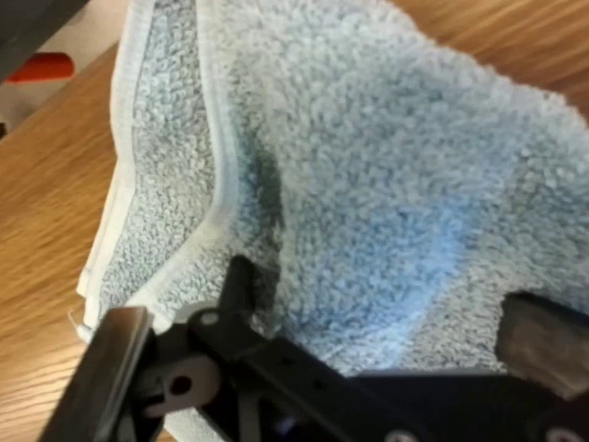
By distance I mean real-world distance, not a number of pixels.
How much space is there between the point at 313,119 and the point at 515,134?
0.181 ft

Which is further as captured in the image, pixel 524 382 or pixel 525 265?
pixel 525 265

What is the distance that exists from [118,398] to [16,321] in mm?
186

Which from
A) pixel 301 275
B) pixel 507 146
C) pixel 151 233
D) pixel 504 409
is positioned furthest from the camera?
pixel 151 233

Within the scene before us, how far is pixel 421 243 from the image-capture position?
0.134 meters

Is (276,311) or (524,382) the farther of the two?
(276,311)

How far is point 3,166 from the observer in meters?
0.203

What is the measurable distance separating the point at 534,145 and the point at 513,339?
0.189 feet

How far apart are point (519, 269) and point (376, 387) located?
6.8 cm

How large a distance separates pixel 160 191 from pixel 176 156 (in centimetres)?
1.6

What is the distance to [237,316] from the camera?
0.381ft

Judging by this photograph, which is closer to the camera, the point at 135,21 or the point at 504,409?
the point at 504,409

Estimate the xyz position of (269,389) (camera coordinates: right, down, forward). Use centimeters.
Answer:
(-0.5, 3.2, 8.5)

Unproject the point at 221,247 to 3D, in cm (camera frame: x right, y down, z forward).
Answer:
(-2.5, 0.9, 15.6)

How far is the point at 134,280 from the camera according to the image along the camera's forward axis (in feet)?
0.582

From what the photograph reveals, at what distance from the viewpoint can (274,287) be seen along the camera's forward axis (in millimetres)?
149

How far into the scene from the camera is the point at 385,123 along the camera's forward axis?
126 mm

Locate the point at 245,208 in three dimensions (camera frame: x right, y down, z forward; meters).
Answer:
(-0.016, -0.004, 0.150)

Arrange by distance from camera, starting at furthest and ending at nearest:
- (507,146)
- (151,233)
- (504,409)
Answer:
1. (151,233)
2. (507,146)
3. (504,409)

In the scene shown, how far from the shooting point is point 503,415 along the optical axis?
0.273 feet

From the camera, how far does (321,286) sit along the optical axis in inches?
5.55

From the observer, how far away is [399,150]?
12.7 cm

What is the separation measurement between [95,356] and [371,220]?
0.264 feet
